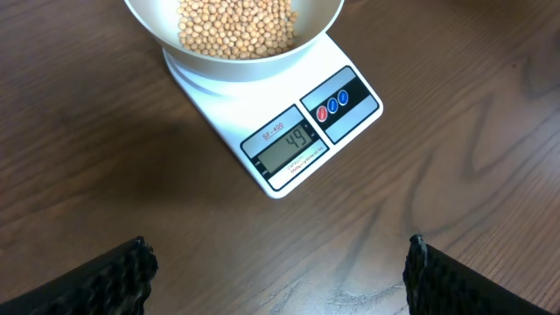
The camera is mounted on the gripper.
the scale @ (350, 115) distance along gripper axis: 0.21 meters
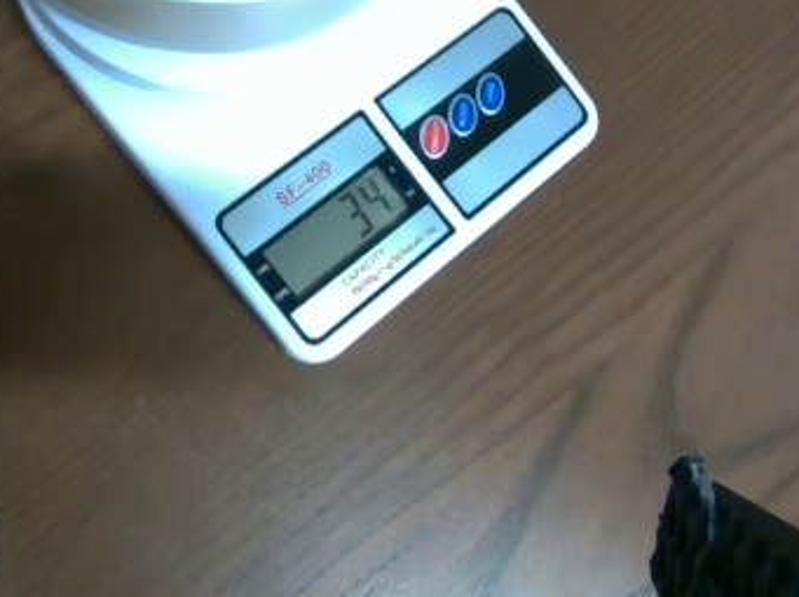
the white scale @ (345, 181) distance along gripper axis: 0.18 meters
